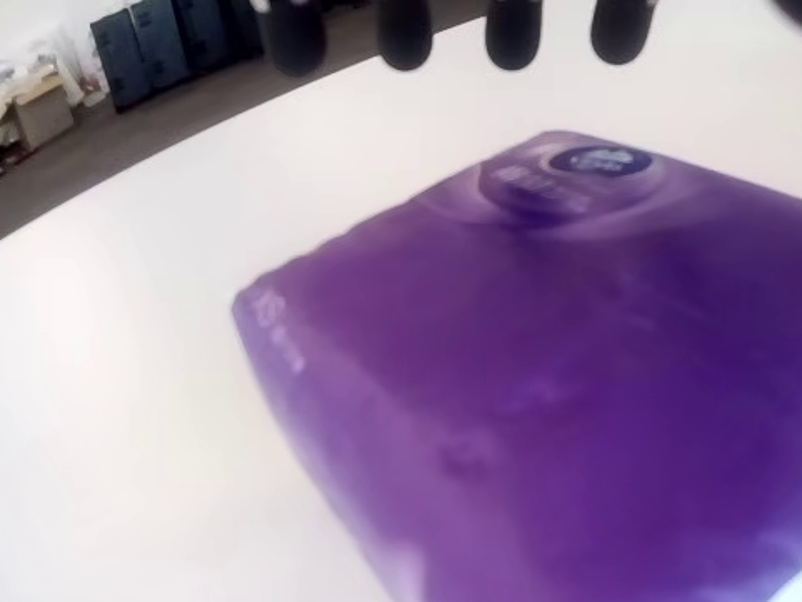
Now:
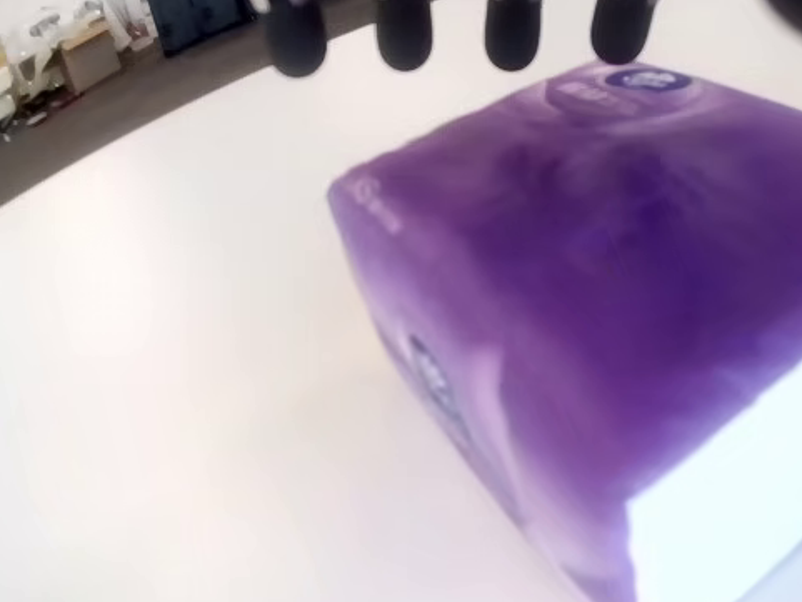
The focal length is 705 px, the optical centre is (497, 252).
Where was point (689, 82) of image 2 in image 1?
[649, 162]
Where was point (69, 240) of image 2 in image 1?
[4, 321]
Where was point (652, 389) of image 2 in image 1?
out of view
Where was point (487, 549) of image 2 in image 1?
out of view
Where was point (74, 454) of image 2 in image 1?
[6, 566]
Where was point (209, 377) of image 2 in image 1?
[135, 491]
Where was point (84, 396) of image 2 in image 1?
[14, 501]
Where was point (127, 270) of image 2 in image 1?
[57, 360]
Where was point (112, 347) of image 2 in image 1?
[41, 448]
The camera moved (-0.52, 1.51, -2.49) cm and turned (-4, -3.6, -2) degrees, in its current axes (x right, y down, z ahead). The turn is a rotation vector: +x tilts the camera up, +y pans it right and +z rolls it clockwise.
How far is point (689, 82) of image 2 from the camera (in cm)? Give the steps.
In image 1: (649, 162)
Lens distortion: too large to triangulate
Estimated depth ~ 16.4 cm
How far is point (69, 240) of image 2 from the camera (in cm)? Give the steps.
In image 1: (4, 321)
Lens distortion: too large to triangulate
Estimated depth ~ 37.5 cm
